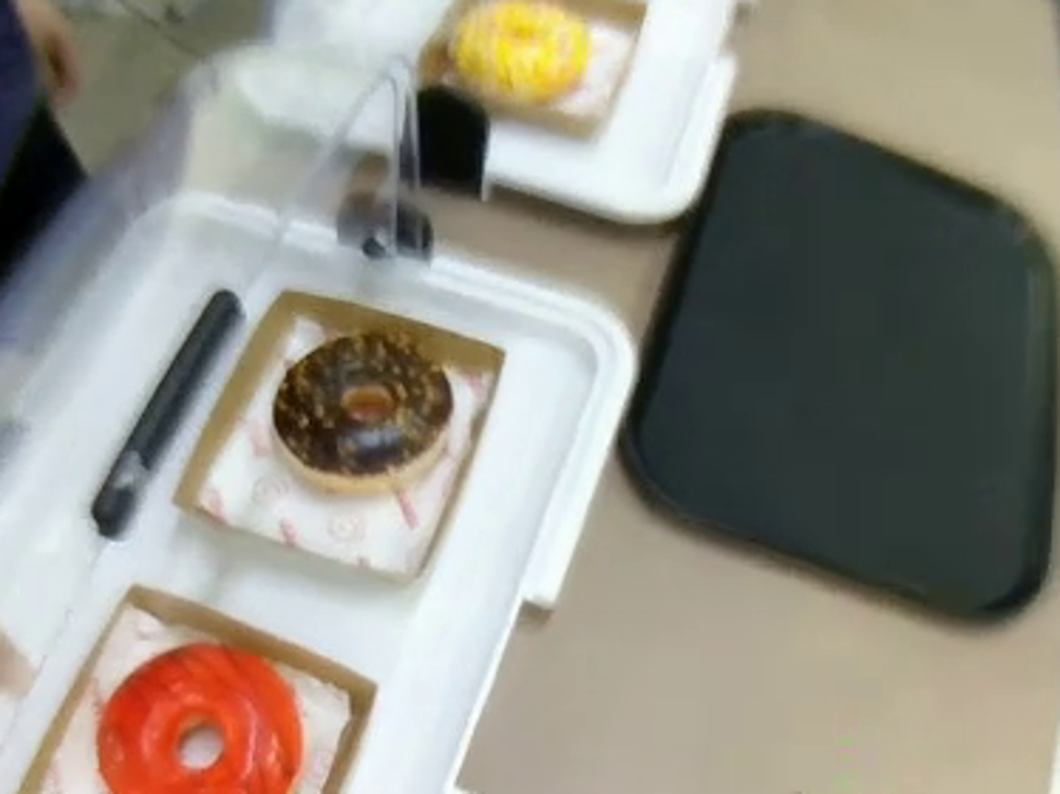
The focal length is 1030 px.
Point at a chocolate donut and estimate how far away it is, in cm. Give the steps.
Pixel: (361, 412)
Endpoints: (273, 411), (452, 411)
Apparent size = 452 - 273 = 179 px
Actual size: about 9.1 cm
Distance from the camera = focal length * actual size / apparent size = 1030 * 9.1 / 179 = 52.4 cm
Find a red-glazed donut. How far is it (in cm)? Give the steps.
Pixel: (216, 687)
Endpoints: (97, 741), (301, 741)
Apparent size = 301 - 97 = 204 px
Actual size: about 9.2 cm
Distance from the camera = focal length * actual size / apparent size = 1030 * 9.2 / 204 = 46.5 cm
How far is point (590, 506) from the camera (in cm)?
53.1
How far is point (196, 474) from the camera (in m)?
0.511
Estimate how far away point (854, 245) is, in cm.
61.9
